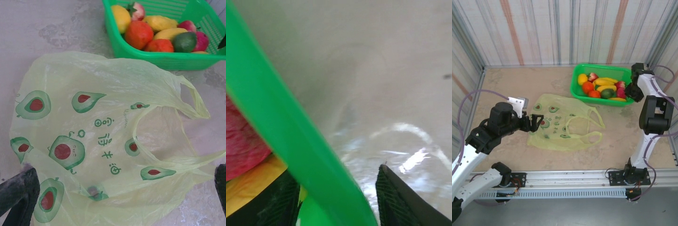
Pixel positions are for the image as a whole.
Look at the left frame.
Is the distance from the camera to the plastic bag @ 111,118 greater than the distance to the green basket @ 182,61?
(a) No (b) Yes
Answer: (a)
Give me the depth of the fake fruits @ 158,35.
(a) 49.9cm (b) 12.6cm (c) 25.1cm (d) 6.3cm
Answer: (a)
depth from camera for the surface at 104,191
(a) 31.2cm (b) 54.6cm
Answer: (a)
The surface at 176,85 vs the surface at 120,15, which is nearer the lens?
(a) the surface at 176,85 (b) the surface at 120,15
Answer: (a)
From this vantage point, how far off is the surface at 169,69?
(a) 34.3cm (b) 48.7cm
Answer: (b)
So how far away from us is the surface at 179,194 in this picture?
(a) 7.7cm (b) 16.5cm (c) 35.8cm
Answer: (c)
which is nearer, the surface at 142,15 or the surface at 6,188
(a) the surface at 142,15 (b) the surface at 6,188
Answer: (b)
Distance of the green basket @ 182,61 relative to the plastic bag @ 111,118?
(a) 49.0cm (b) 23.6cm
Answer: (b)
